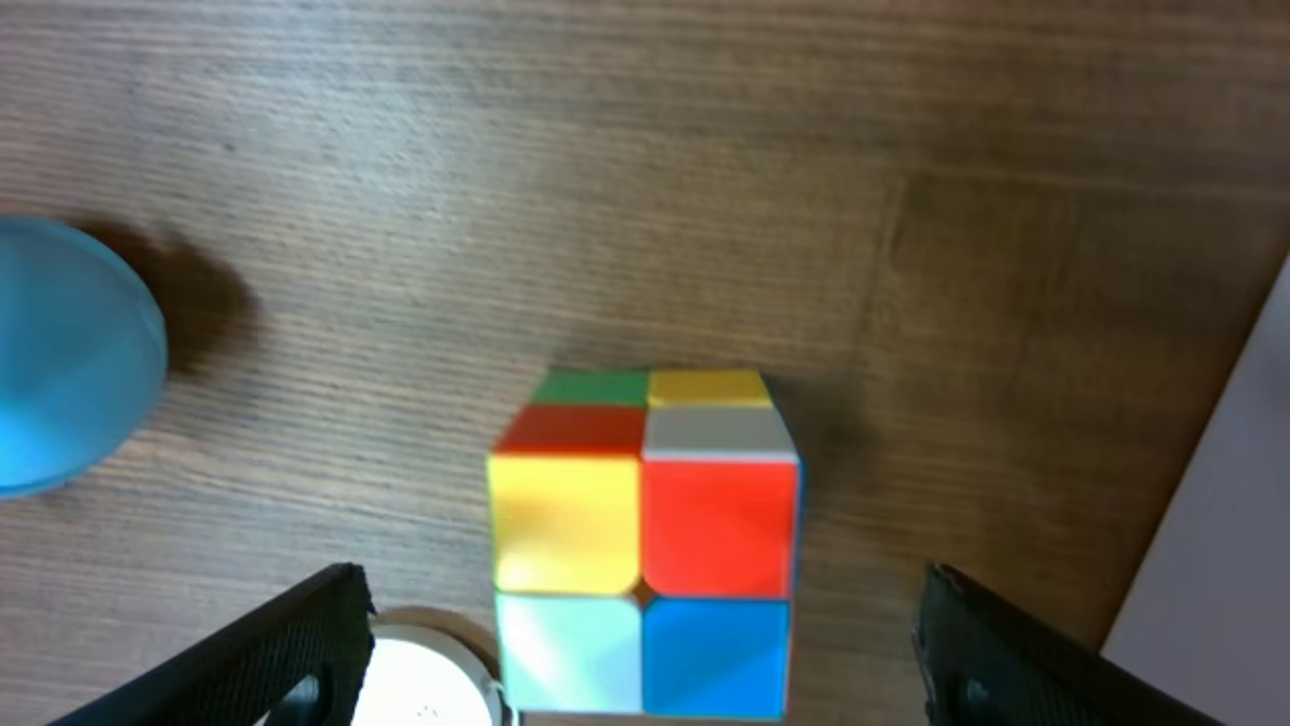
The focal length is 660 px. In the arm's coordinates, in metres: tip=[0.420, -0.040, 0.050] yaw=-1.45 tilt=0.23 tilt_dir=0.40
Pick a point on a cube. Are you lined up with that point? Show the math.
Cube: at (641, 462)
Where the gripper would land: (644, 557)
Gap right in the image: about -0.001 m
Gap up in the image: about 0.016 m
Image right, in the arm's axes = (cos(yaw), sin(yaw)) = (cos(-1.45), sin(-1.45)) = (0.121, -0.993)
Image up, in the arm's axes = (-sin(yaw), cos(yaw)) = (0.993, 0.121)
Move = gap right * image right + gap up * image up = -0.001 * (0.121, -0.993) + 0.016 * (0.993, 0.121) = (0.016, 0.003) m
New position = tip + move = (0.420, -0.040) + (0.016, 0.003) = (0.436, -0.037) m
Length of the move = sqrt(0.016^2 + 0.003^2) = 0.016 m
Lined up (within 0.02 m)? 0.016 < 0.02, so yes
